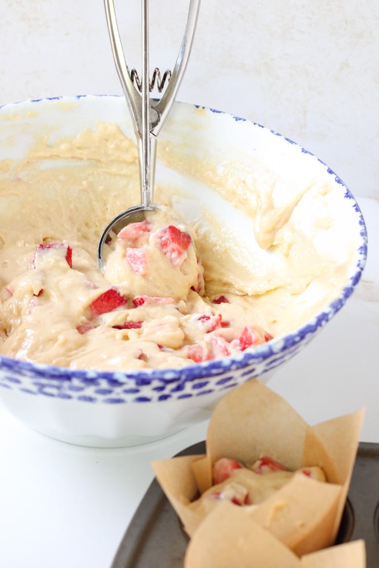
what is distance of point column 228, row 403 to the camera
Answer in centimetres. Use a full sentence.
In camera coordinates, point column 228, row 403 has a depth of 48.2 centimeters.

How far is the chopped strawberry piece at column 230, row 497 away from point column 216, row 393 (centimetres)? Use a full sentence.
The chopped strawberry piece at column 230, row 497 and point column 216, row 393 are 5.4 centimeters apart.

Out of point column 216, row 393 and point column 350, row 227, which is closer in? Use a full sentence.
Depth-wise, of point column 216, row 393 and point column 350, row 227, the nearer is point column 216, row 393.

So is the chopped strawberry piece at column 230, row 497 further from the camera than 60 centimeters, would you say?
Nope

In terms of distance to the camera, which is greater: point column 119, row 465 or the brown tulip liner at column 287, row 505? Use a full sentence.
From the camera's viewpoint, the farther of point column 119, row 465 and the brown tulip liner at column 287, row 505 is point column 119, row 465.

